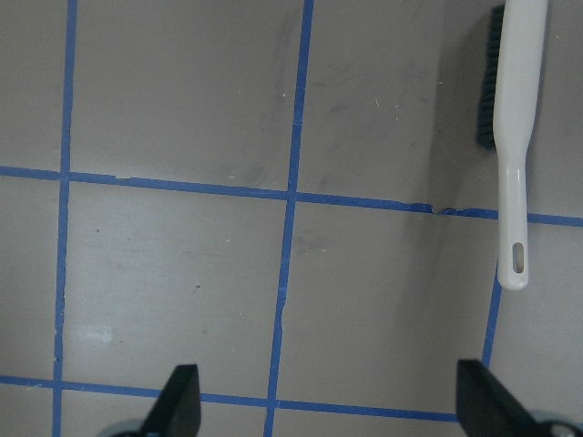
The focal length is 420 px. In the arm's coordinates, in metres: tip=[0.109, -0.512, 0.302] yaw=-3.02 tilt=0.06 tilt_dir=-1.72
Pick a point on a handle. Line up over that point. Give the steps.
Handle: at (513, 245)
Spot straight below the gripper: (302, 259)
Error right in the image ≈ 0.187 m
Error up in the image ≈ 0.019 m
Image right, in the arm's axes = (cos(yaw), sin(yaw)) = (cos(-3.02), sin(-3.02)) = (-0.993, -0.121)
Image up, in the arm's axes = (-sin(yaw), cos(yaw)) = (0.121, -0.993)
Move = error right × image right + error up × image up = 0.187 × (-0.993, -0.121) + 0.019 × (0.121, -0.993) = (-0.183, -0.041) m
Goal = tip + move = (0.109, -0.512) + (-0.183, -0.041) = (-0.074, -0.553) m
Distance to move = √((-0.183)² + (-0.041)²) = 0.188 m
Lined up to begin with (within 0.02 m)? 0.188 ≥ 0.02, so no
